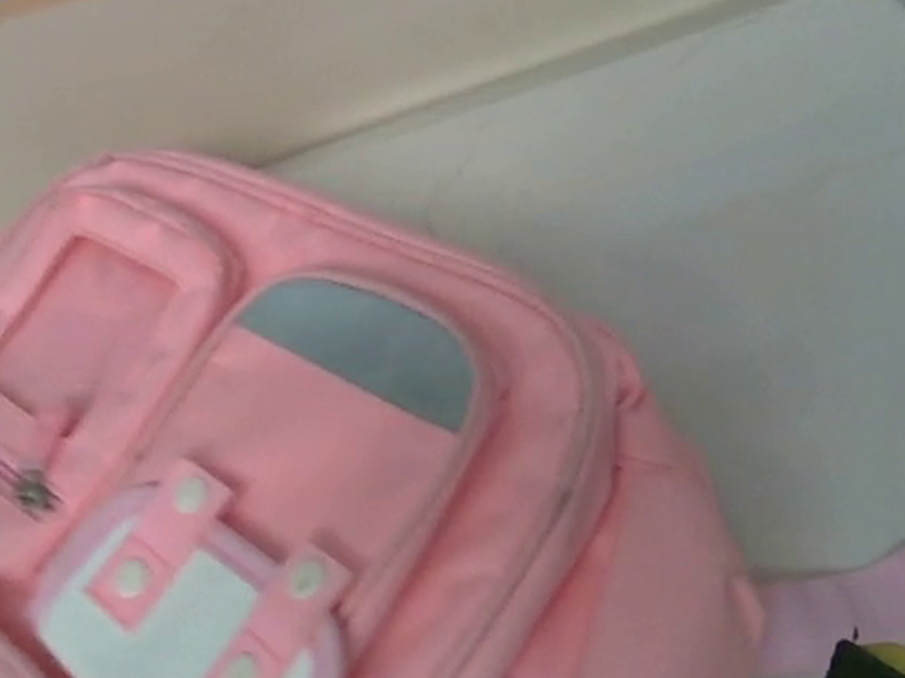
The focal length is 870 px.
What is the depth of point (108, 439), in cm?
31.4
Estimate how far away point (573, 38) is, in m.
0.465
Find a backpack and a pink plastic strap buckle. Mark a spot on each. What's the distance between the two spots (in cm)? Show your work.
Backpack: at (331, 542), depth ≈ 26.1 cm
Pink plastic strap buckle: at (131, 582), depth ≈ 27.7 cm
Offset across the image ≈ 6.8 cm
Depth offset = 27.7 - 26.1 = 1.6 cm
Total distance = sqrt(offset across the image^2 + depth offset^2) = sqrt(6.8^2 + 1.6^2) = 7.0 cm
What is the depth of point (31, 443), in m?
0.321
